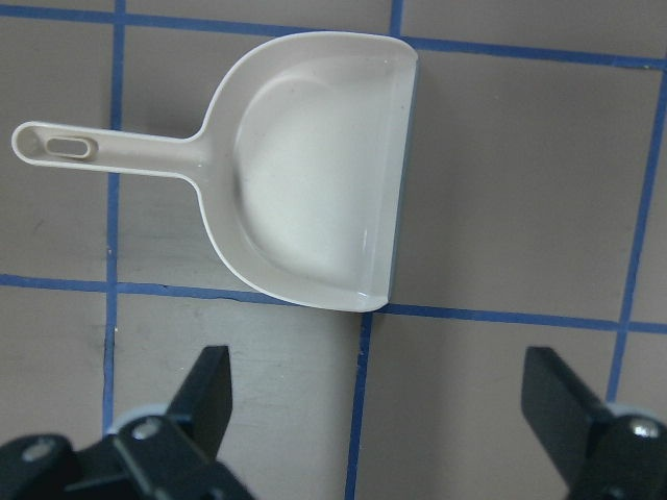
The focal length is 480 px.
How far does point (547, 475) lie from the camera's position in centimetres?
45.9

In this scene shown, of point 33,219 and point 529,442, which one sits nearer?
point 33,219

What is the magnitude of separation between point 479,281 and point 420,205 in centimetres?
9.0

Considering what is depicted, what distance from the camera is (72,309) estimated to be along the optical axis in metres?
0.434

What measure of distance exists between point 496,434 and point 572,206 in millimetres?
226

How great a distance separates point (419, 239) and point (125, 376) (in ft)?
0.974

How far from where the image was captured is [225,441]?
1.478ft

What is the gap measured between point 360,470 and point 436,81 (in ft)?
1.204

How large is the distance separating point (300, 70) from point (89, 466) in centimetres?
39.4

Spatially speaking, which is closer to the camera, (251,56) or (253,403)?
(251,56)

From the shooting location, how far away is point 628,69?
437mm

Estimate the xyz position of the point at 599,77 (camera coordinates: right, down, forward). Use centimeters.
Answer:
(23.8, -15.6, 43.7)

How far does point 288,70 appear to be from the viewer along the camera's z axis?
43.3 centimetres

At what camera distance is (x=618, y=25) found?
43.2 centimetres

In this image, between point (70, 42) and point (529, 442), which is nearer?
point (70, 42)

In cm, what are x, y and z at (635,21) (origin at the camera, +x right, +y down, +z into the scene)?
(26.8, -20.5, 43.2)

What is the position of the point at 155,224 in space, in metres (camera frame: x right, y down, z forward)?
(-0.164, -0.022, 0.433)

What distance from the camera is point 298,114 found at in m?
0.435

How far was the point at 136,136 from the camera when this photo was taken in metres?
0.390

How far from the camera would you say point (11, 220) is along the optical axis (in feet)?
1.399

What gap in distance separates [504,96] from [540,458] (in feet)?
1.120
